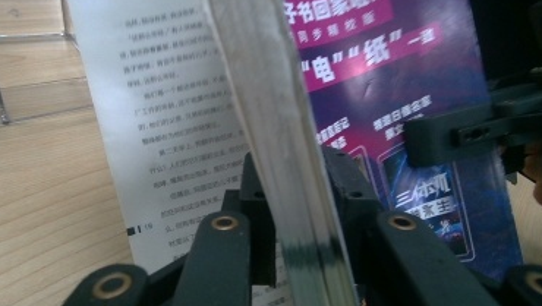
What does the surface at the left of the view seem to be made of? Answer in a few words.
Light wood or wood-look laminate
In terms of distance from the camera, does the magazine near column 390, row 90 exceed pixel column 435, row 264? True or false?
True
From where the camera stands, is pixel column 19, row 274 or pixel column 32, row 169 closer? Answer in a sentence.
Pixel column 19, row 274 is nearer.
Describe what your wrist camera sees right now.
A book or magazine with Chinese text stands spine-edge toward the camera between the black gripper fingers, with a printed page on its left and a purple, pink and white cover on its right. Below it is a light wood-grain surface, and part of a clear object shows at the upper left.
how far the magazine near column 390, row 90 from pixel column 19, row 274
Answer in a sentence.
The distance is about 7.9in.
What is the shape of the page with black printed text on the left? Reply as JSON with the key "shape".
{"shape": "rectangular"}
